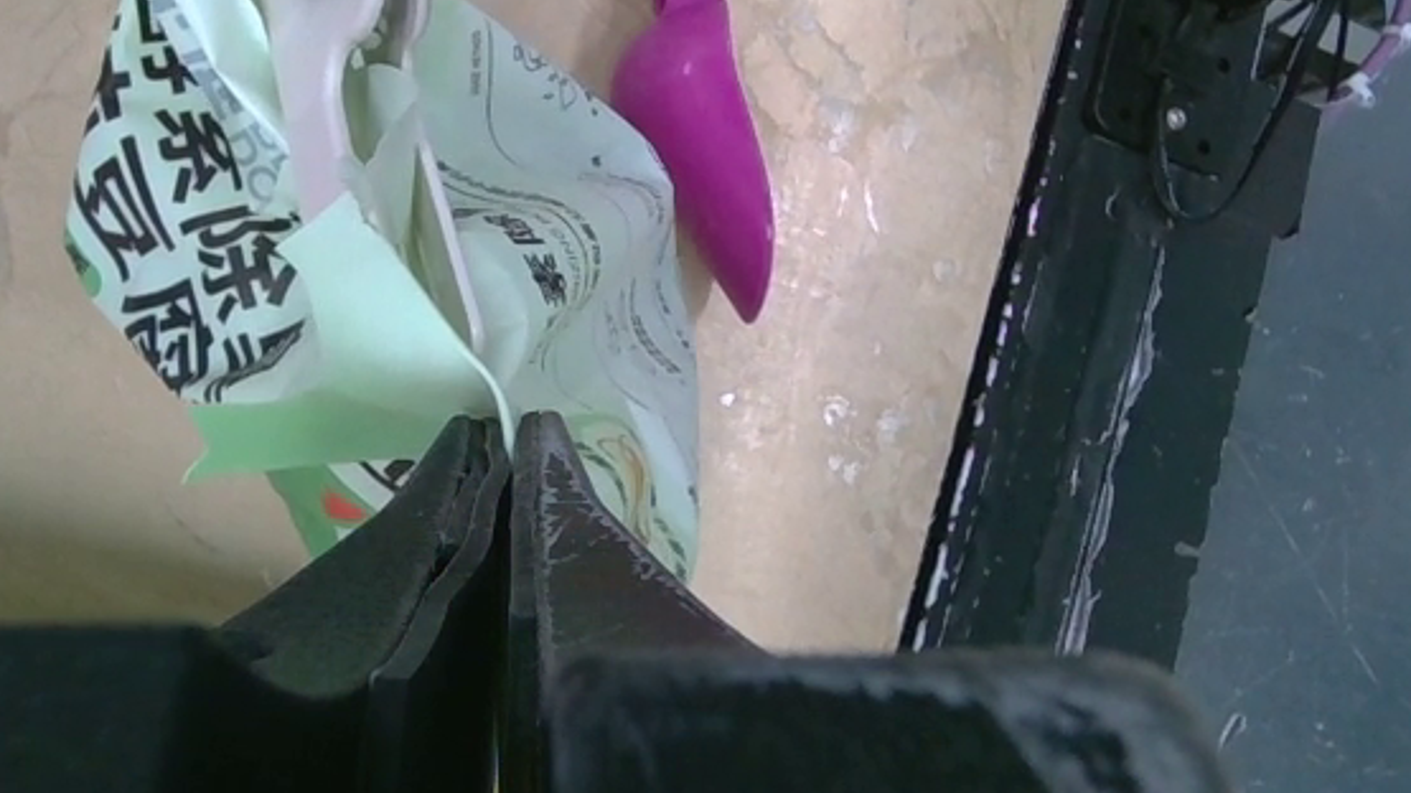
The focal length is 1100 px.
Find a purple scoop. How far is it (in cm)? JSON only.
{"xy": [677, 80], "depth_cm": 38.6}
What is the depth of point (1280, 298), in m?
0.476
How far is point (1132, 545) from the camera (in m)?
0.447
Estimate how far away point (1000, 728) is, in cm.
3.2
